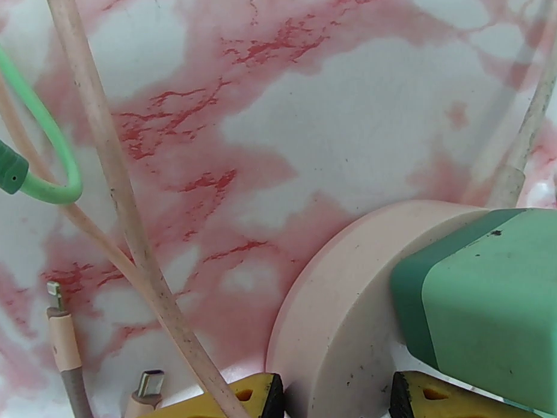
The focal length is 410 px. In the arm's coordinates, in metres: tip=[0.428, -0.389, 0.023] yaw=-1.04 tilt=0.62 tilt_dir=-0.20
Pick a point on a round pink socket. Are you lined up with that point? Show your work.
Round pink socket: at (334, 300)
Spot straight below the gripper: (312, 376)
Gap right in the image ≈ 0.004 m
Gap up in the image ≈ 0.021 m
Image right, in the arm's axes = (cos(yaw), sin(yaw)) = (cos(-1.04), sin(-1.04)) = (0.506, -0.862)
Image up, in the arm's axes = (-sin(yaw), cos(yaw)) = (0.862, 0.506)
Move = gap right × image right + gap up × image up = 0.004 × (0.506, -0.862) + 0.021 × (0.862, 0.506) = (0.020, 0.007) m
Goal = tip + move = (0.428, -0.389) + (0.020, 0.007) = (0.448, -0.382) m
Distance to move = √(0.020² + 0.007²) = 0.021 m
Lined up (within 0.02 m)? 0.021 ≥ 0.02, so no
